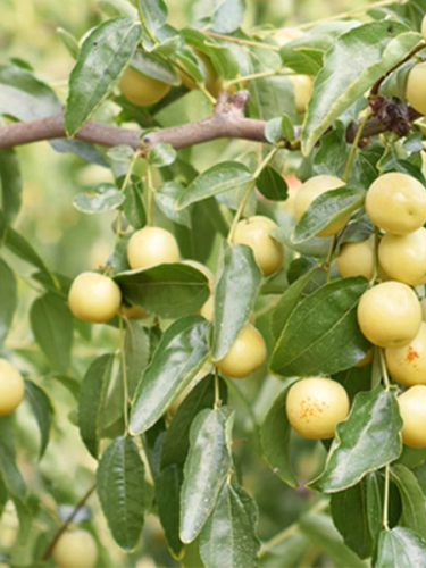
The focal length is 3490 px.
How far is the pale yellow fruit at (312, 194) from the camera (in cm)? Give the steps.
Edges: (320, 174), (320, 236)
Physical span ≈ 2.4 cm
Apparent span = 236 − 174 = 62 px
Depth = focal length × physical span / apparent span = 3490 × 2.4 / 62 = 135.1 cm
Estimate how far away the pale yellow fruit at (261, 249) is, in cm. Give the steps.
Edges: (239, 221), (281, 267)
Physical span ≈ 2.4 cm
Apparent span = √((281 − 239)² + (267 − 221)²) = 62 px
Depth = focal length × physical span / apparent span = 3490 × 2.4 / 62 = 135.1 cm
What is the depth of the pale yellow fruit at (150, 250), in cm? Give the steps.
Edges: (126, 249), (179, 249)
Physical span ≈ 2.1 cm
Apparent span = 179 − 126 = 53 px
Depth = focal length × physical span / apparent span = 3490 × 2.1 / 53 = 138.3 cm
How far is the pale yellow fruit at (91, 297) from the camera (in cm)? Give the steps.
Edges: (68, 297), (121, 297)
Physical span ≈ 2.1 cm
Apparent span = 121 − 68 = 53 px
Depth = focal length × physical span / apparent span = 3490 × 2.1 / 53 = 138.3 cm
